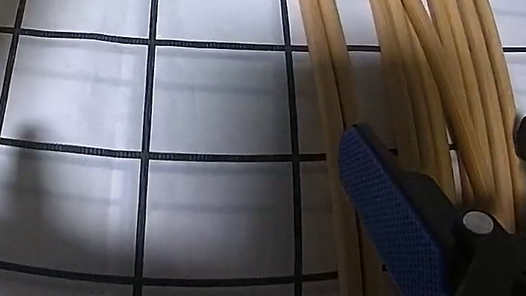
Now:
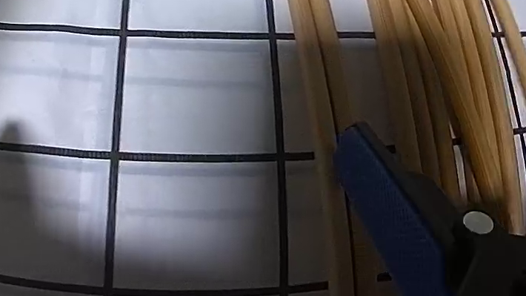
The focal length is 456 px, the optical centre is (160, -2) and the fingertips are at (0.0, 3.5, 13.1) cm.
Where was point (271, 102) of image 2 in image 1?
[286, 107]
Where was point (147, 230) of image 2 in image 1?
[171, 224]
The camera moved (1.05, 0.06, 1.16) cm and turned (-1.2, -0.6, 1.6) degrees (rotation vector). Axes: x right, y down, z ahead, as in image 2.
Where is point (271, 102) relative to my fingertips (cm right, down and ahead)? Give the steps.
Match in image 1: (286, 107)
Lens distortion: too large to triangulate
Depth ≈ 13.1 cm
Right of the camera ≈ 3.3 cm
Down from the camera ≈ 3.1 cm
From the fingertips = (right, down, depth) - fingertips = (3.3, 3.1, 13.1) - (0.0, 3.5, 13.1) = (3.3, -0.4, 0.0) cm
Between the fingers? maybe
